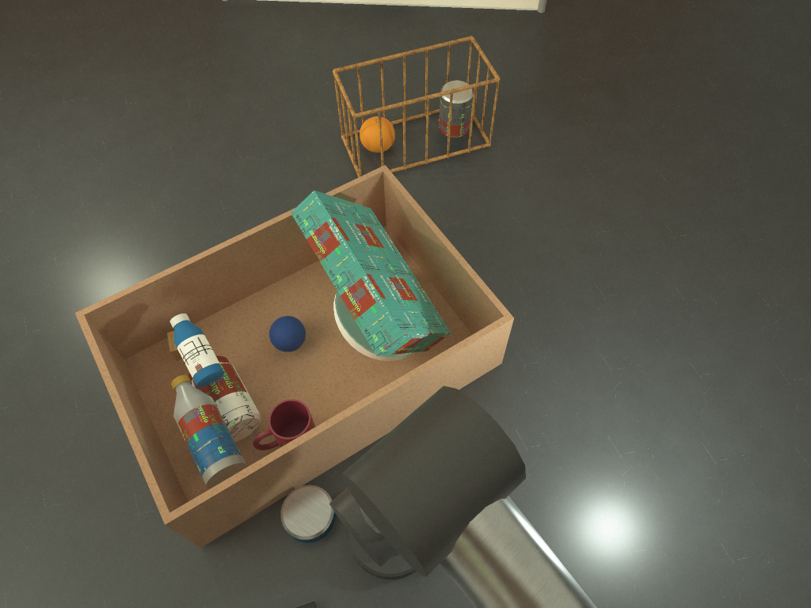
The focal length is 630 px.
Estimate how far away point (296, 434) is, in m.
1.10
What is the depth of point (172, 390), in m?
1.15
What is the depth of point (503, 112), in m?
1.51
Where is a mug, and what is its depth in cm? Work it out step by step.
Pixel: (286, 423)
Edge pixels: (253, 440), (308, 408)
Size in the image = sqrt((308 - 253)**2 + (440 - 408)**2) = 64 px
Physical size ~ 10.2 cm
Depth = focal length * physical size / size in the image = 630 * 10.2 / 64 = 100.4 cm
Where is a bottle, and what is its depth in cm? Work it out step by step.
Pixel: (196, 351)
Edge pixels: (176, 315), (212, 381)
Size in the image = sqrt((212 - 176)**2 + (381 - 315)**2) = 75 px
Physical size ~ 13.0 cm
Depth = focal length * physical size / size in the image = 630 * 13.0 / 75 = 109.2 cm
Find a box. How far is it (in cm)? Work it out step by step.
Pixel: (370, 275)
Edge pixels: (314, 190), (418, 351)
Size in the image = sqrt((418 - 314)**2 + (351 - 190)**2) = 192 px
Physical size ~ 31.5 cm
Depth = focal length * physical size / size in the image = 630 * 31.5 / 192 = 103.4 cm
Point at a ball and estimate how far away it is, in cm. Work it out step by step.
Pixel: (287, 333)
Edge pixels: (269, 334), (305, 334)
Size in the image = 305 - 269 = 36 px
Physical size ~ 6.4 cm
Depth = focal length * physical size / size in the image = 630 * 6.4 / 36 = 112.0 cm
